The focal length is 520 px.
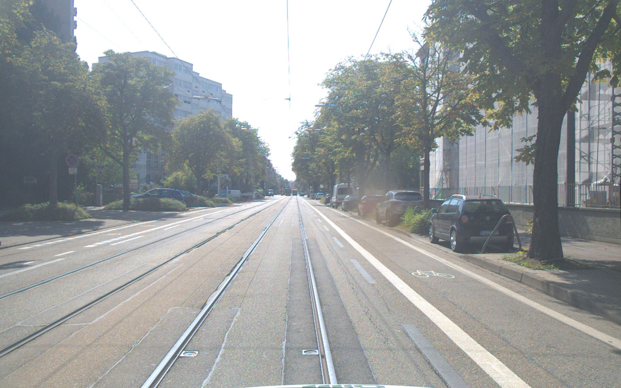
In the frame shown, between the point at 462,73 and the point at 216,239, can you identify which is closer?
the point at 462,73

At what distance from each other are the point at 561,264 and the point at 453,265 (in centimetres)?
217

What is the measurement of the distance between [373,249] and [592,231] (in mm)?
7305

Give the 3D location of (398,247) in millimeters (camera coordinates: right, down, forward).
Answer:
(2376, 1544, 14951)

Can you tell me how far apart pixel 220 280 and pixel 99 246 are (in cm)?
668

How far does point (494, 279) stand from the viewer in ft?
32.1

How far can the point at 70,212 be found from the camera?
25497 millimetres

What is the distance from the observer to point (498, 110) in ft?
46.3

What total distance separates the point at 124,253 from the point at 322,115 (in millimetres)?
27148

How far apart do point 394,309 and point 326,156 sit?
5503 centimetres

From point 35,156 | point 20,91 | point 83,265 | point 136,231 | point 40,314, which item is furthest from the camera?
point 35,156

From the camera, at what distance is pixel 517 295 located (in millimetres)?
8334

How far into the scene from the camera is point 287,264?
435 inches

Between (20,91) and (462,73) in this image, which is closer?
(462,73)

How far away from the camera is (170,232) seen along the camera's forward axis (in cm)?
1866

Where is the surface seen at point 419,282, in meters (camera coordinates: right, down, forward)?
(1.81, 1.52, 9.12)

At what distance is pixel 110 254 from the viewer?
482 inches

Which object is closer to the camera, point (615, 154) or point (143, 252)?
point (143, 252)

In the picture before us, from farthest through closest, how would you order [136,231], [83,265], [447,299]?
1. [136,231]
2. [83,265]
3. [447,299]

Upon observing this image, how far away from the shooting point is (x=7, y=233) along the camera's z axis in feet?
59.2

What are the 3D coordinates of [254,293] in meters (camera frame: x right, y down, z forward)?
(-0.92, 1.48, 7.86)

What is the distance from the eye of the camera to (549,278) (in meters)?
9.11

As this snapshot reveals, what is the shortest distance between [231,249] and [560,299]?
26.3 feet
